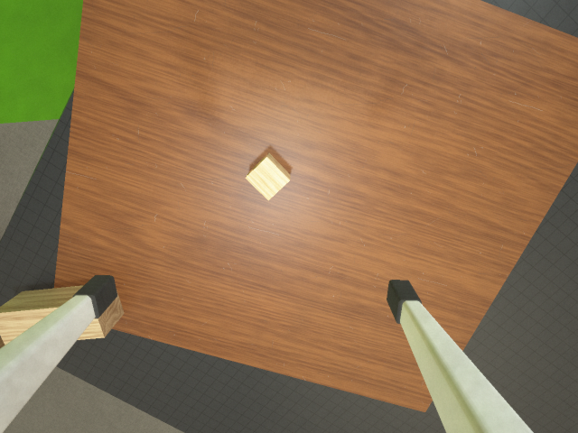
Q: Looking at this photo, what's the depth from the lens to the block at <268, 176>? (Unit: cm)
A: 29.2
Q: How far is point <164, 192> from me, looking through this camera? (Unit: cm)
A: 32.3
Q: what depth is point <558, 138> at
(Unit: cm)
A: 30.1
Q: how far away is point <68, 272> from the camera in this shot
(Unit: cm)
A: 35.4
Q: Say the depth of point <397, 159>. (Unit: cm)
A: 30.9
